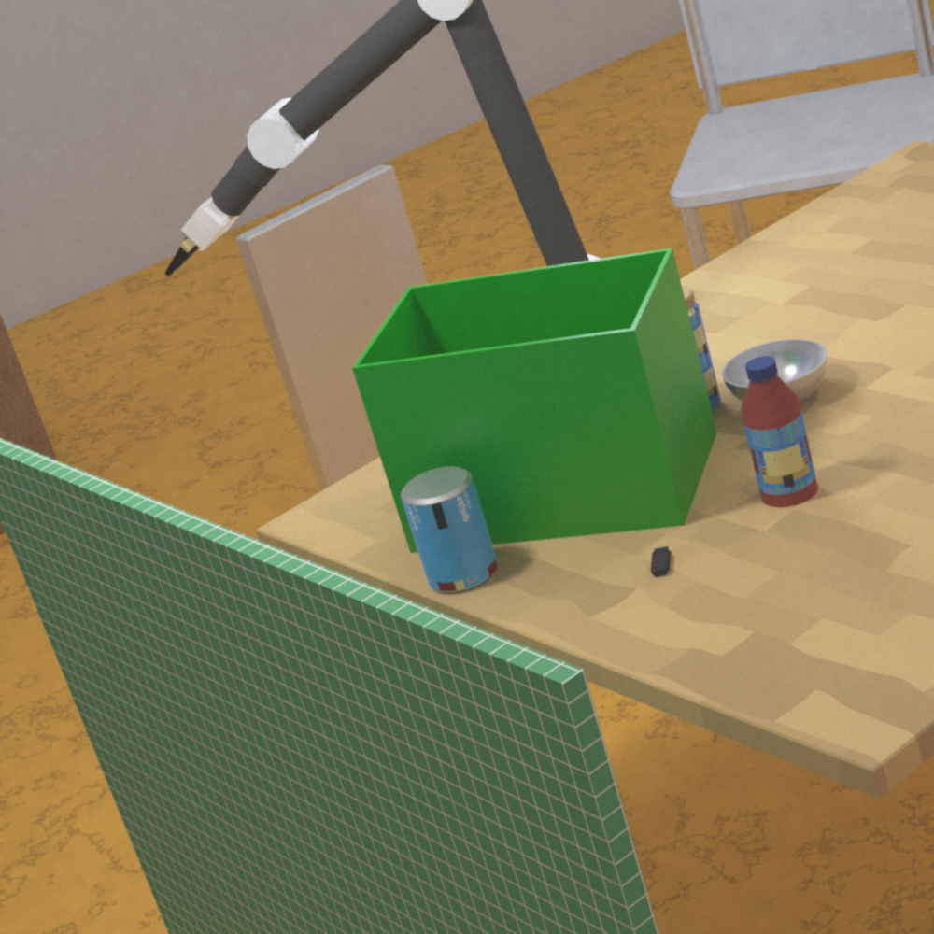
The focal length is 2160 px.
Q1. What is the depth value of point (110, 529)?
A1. 2.02 metres

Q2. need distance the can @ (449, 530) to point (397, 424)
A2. 0.14 metres

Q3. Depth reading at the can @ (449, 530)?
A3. 2.14 metres

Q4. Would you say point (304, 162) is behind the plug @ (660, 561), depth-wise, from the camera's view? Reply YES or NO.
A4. YES

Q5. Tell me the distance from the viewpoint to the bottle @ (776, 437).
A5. 2.12 metres

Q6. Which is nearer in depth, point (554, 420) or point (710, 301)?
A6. Point (554, 420)

